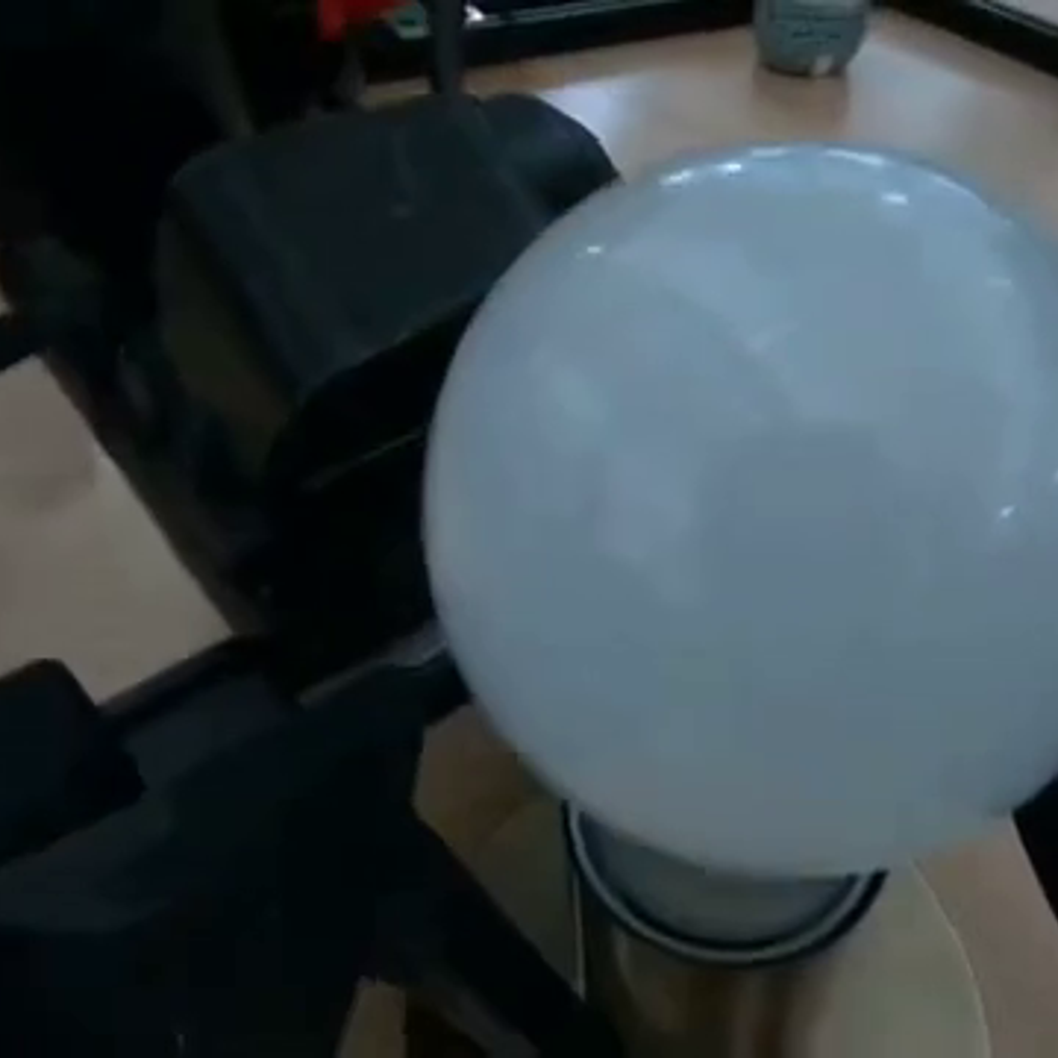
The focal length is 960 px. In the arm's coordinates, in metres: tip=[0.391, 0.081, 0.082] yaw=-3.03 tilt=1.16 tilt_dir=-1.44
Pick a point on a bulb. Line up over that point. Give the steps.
Bulb: at (797, 509)
Going straight down, the gripper lands at: (710, 696)
Error right in the picture: about 0.002 m
Error up in the picture: about -0.019 m, after correcting for the viewing angle (in raw pixels, the point is above the landing spot)
Picture right, in the arm's axes = (cos(yaw), sin(yaw)) = (cos(-3.03), sin(-3.03)) = (-0.994, -0.111)
Picture up, in the arm's axes = (-sin(yaw), cos(yaw)) = (0.111, -0.994)
Move = error right * picture right + error up * picture up = 0.002 * (-0.994, -0.111) + (-0.019) * (0.111, -0.994) = (-0.004, 0.019) m
Target = tip + move = (0.391, 0.081) + (-0.004, 0.019) = (0.387, 0.100) m
Distance to move = sqrt((-0.004)^2 + 0.019^2) = 0.019 m
Lined up to begin with (within 0.02 m)? 0.019 < 0.02, so yes
